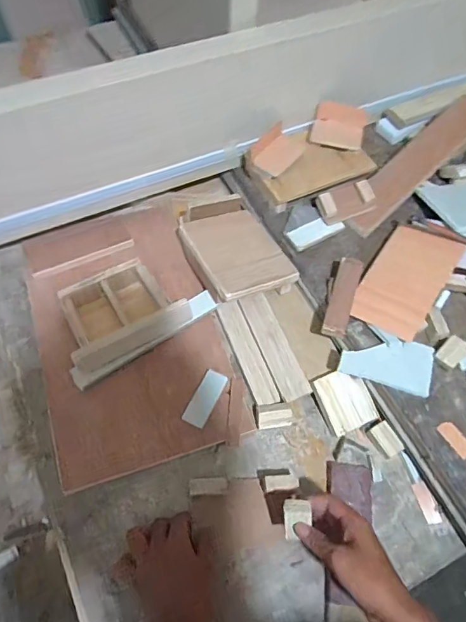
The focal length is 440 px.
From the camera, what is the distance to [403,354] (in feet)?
1.895

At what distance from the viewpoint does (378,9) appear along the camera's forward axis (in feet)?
3.398

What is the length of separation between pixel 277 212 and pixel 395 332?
0.257 metres

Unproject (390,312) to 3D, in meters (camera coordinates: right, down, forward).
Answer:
(0.224, 0.003, 0.620)

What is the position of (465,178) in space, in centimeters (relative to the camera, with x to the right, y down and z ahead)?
(40.2, -22.8, 76.2)

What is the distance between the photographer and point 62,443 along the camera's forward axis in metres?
0.552

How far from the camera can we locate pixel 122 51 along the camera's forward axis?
92.9 cm

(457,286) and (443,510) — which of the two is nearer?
(443,510)

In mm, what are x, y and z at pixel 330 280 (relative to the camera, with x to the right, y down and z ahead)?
(143, -45, 640)

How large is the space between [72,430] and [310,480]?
1.031 ft

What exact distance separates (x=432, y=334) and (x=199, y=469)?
0.364m

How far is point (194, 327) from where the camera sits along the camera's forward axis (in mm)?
638

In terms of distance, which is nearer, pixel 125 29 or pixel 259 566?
pixel 259 566

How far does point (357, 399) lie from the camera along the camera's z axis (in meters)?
0.585

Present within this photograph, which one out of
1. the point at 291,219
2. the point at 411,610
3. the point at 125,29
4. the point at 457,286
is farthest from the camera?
the point at 125,29

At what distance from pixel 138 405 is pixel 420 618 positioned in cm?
38.6

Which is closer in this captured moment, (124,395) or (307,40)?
(124,395)

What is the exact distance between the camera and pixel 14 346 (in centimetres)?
62.2

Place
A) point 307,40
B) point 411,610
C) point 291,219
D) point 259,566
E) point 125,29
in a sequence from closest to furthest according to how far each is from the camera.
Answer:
point 411,610, point 259,566, point 291,219, point 125,29, point 307,40

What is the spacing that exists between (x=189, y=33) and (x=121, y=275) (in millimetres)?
605

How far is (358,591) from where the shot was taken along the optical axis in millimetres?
393

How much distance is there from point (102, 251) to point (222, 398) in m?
0.292

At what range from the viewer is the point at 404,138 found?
2.601 feet
